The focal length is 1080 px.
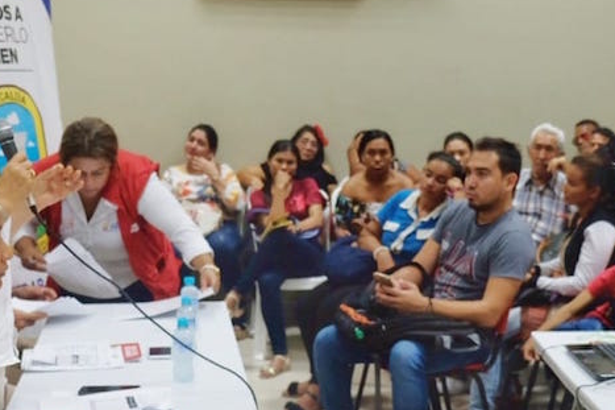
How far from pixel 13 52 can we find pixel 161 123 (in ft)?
6.65

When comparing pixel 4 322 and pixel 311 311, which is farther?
pixel 311 311

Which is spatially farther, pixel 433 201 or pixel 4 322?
pixel 433 201

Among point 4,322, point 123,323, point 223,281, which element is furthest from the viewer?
point 223,281

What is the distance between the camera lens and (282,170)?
6427 millimetres

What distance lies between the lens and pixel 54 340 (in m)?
3.30

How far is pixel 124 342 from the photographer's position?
327 centimetres

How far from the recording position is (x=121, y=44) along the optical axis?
726 centimetres

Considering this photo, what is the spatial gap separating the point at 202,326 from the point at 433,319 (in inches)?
34.7

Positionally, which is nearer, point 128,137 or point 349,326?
point 349,326

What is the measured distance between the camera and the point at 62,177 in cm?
317

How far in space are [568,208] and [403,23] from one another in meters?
2.35

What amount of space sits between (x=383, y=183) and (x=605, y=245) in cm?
173

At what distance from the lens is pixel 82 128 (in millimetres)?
3672

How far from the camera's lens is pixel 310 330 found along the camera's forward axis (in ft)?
17.3

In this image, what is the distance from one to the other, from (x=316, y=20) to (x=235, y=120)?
0.87 metres

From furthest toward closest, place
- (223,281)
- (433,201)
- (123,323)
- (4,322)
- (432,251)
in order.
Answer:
(223,281) → (433,201) → (432,251) → (123,323) → (4,322)

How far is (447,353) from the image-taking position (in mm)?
3852

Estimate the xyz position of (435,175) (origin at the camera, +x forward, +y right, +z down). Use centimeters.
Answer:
(512, 61, -14)

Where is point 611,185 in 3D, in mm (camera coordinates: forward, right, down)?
(4508, 1292, -84)

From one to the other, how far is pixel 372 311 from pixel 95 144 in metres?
1.19

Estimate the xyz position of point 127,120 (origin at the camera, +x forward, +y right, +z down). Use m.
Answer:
(7.30, -1.20, -0.56)

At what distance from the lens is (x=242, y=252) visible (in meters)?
6.54
